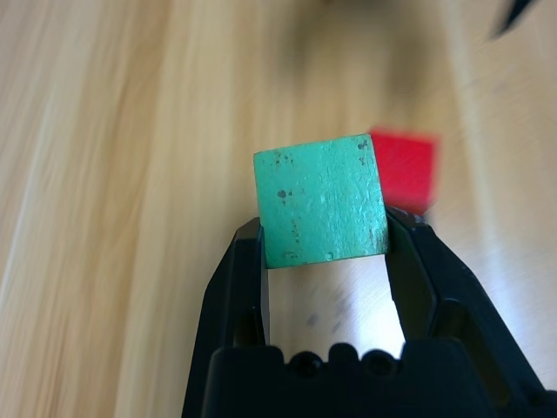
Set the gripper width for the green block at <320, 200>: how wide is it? 4.2 cm
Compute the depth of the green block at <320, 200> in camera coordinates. 11.8 cm
